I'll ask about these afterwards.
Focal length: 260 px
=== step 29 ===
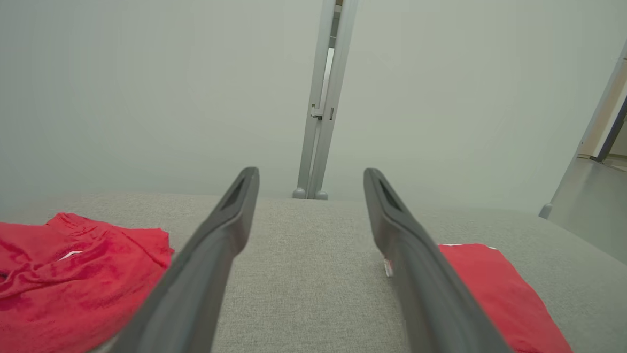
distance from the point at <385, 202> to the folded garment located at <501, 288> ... 11.4 in
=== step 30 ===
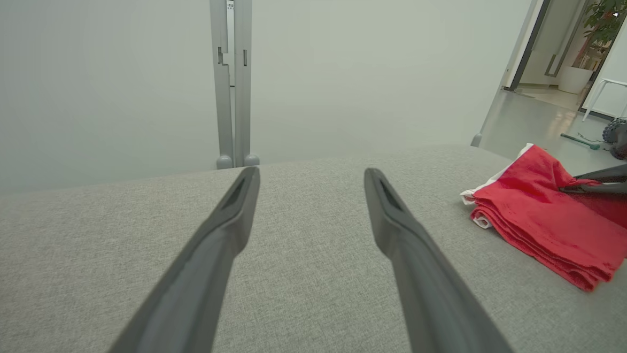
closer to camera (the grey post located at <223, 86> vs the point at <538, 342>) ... the point at <538, 342>
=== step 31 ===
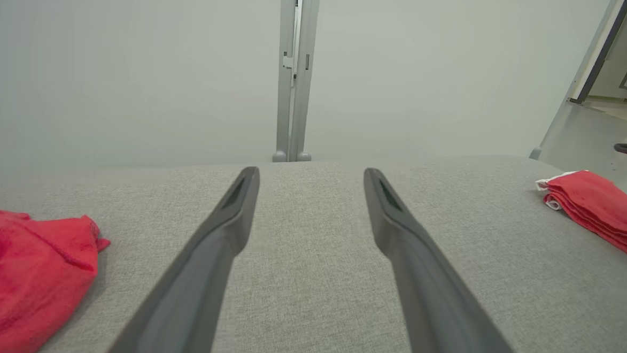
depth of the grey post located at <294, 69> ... 24.5 in
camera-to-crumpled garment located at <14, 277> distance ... 6.1 in
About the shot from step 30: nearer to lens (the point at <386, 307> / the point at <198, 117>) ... the point at <386, 307>
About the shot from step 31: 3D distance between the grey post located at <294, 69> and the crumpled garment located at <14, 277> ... 23.4 in
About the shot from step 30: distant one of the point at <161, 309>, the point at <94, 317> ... the point at <94, 317>
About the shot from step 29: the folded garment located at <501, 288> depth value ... 11.4 in
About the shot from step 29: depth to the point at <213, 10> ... 22.8 in
